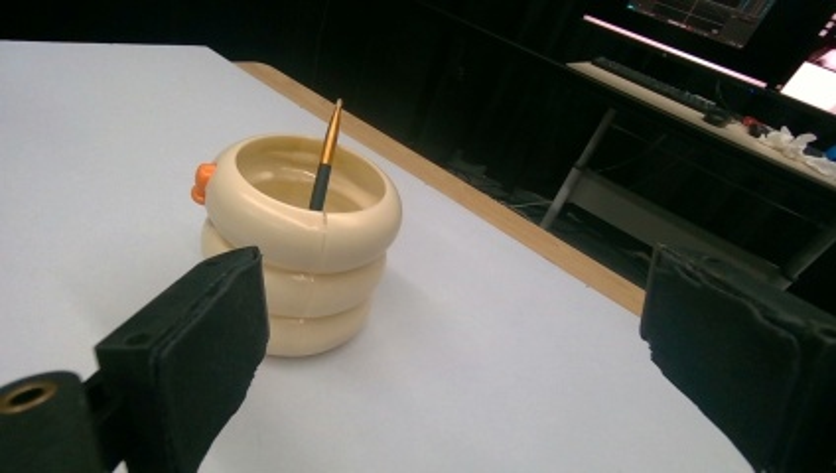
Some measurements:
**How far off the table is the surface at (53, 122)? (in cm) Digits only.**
0.0

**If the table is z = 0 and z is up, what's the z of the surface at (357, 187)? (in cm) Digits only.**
7.7

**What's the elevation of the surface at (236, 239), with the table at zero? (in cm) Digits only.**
7.8

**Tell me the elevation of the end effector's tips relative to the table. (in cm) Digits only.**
15.1

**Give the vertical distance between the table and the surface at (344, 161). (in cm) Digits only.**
9.0

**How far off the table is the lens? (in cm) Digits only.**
21.4

